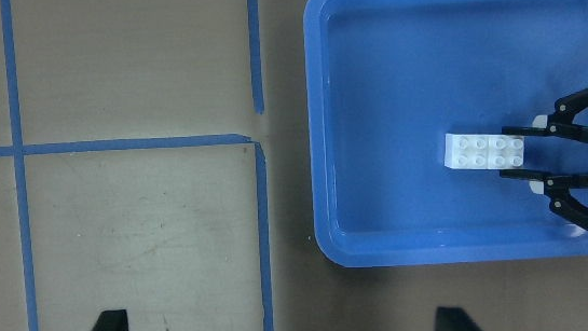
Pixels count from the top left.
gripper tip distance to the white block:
0.366 meters.
